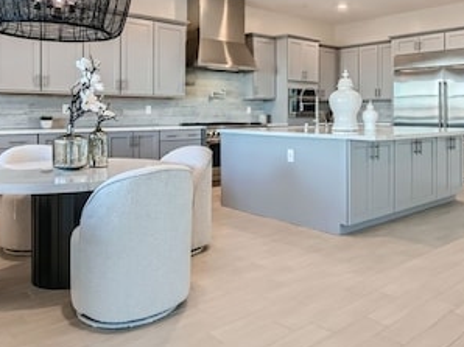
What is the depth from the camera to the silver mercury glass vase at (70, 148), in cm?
274.7
